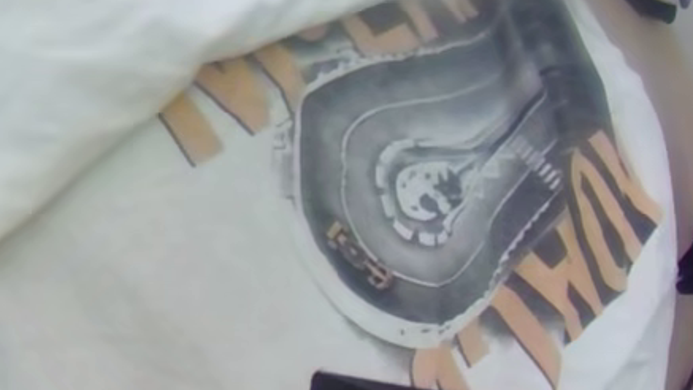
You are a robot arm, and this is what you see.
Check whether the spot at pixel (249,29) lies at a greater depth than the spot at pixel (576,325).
No
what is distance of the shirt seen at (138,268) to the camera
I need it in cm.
20.5
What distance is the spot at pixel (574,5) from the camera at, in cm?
44.5
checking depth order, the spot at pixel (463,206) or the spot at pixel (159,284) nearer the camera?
spot at pixel (159,284)
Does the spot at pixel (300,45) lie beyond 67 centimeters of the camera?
No
